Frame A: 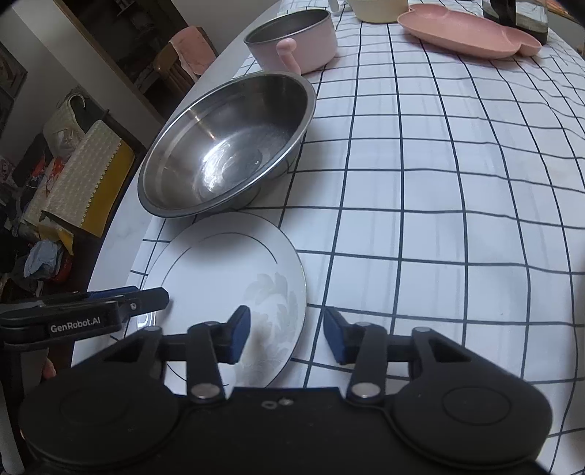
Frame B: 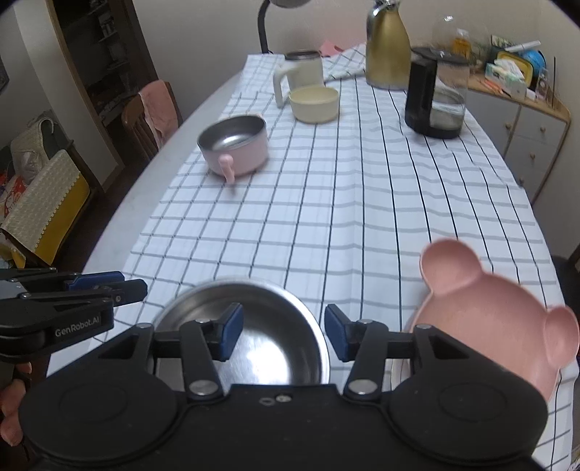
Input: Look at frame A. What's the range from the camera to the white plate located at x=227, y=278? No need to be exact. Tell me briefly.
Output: The depth is 208 millimeters.
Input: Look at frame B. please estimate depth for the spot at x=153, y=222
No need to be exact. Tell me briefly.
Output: Maybe 419 millimeters.
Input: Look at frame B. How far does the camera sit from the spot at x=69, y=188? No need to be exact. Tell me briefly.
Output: Estimated at 1377 millimeters.
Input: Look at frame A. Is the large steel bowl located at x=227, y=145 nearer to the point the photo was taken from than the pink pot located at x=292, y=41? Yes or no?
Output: No.
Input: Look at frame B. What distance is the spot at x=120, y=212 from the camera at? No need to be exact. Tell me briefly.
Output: 457 millimeters, roughly.
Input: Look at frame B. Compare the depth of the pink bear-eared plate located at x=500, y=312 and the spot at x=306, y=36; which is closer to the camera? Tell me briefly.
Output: The pink bear-eared plate located at x=500, y=312, I think.
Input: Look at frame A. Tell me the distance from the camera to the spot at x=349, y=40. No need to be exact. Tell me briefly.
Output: 324 millimeters, roughly.
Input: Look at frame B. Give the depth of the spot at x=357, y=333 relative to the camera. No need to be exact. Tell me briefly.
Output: It's roughly 93 millimeters from the lens.
